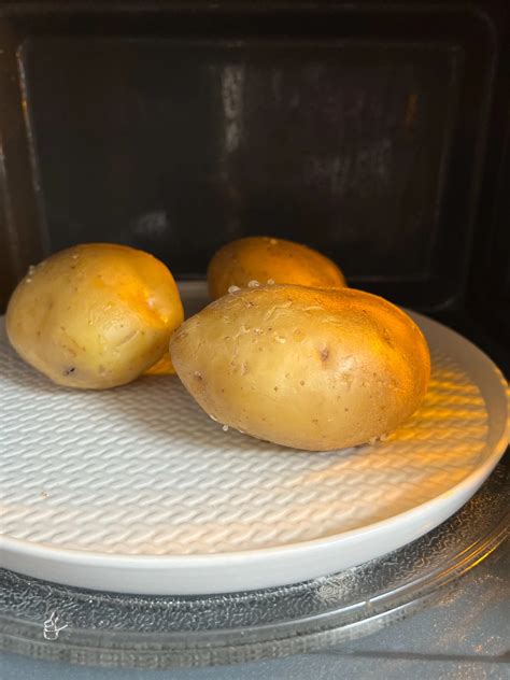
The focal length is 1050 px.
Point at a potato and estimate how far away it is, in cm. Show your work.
Position in the image: (303, 365)
Edge pixels: (172, 354), (428, 376)
Apparent span = √((428 - 172)² + (376 - 354)²) = 257 px
Real span ≈ 10.0 cm
Distance = focal length · real span / apparent span = 1050 · 10.0 / 257 = 40.9 cm
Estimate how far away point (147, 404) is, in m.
0.46
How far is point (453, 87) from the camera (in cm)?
53.8
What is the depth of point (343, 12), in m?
0.52
